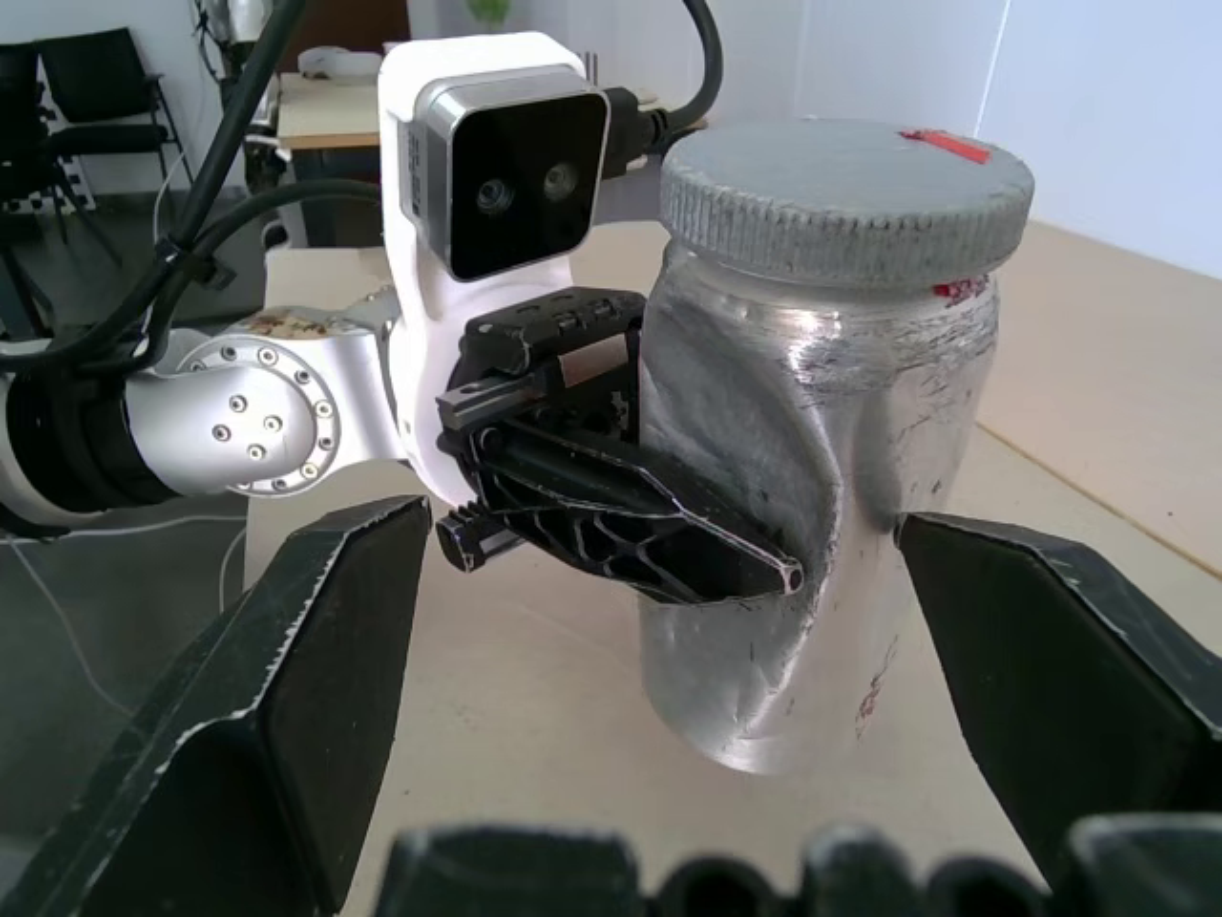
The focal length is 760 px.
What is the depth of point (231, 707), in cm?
5.7
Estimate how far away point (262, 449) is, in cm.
22.8
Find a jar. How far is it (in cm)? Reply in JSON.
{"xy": [821, 333], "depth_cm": 9.8}
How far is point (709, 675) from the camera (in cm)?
14.6
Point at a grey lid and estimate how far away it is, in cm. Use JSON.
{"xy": [821, 201], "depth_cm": 9.2}
